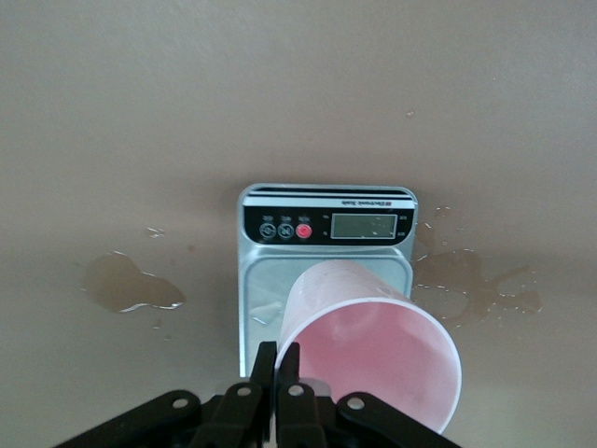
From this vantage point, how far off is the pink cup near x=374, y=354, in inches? roughly 8.2 inches
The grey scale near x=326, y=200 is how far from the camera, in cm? roughly 28.9 centimeters
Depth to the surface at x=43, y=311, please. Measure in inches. roughly 12.6 inches
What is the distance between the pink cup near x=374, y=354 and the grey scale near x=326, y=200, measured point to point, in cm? roughly 12.6 centimeters
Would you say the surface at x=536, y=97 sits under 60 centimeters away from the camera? yes
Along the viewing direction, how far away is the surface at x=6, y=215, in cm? roughly 28.8 centimeters
